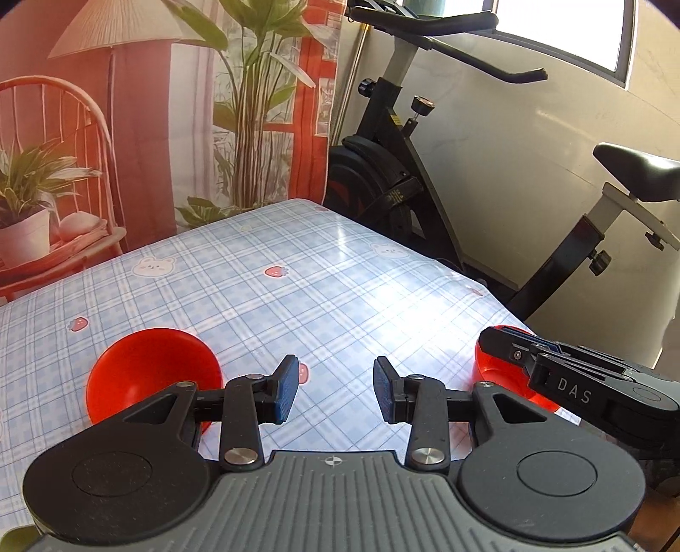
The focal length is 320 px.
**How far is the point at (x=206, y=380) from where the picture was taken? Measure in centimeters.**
Roughly 24.1 centimeters

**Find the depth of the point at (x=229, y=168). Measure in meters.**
Roughly 0.630 meters

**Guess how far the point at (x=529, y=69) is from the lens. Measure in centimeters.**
Roughly 60.5 centimeters

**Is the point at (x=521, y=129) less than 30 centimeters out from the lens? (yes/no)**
No

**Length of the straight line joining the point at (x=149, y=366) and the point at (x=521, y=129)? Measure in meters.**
Roughly 1.003 meters

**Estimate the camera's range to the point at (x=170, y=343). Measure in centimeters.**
Roughly 25.1 centimeters

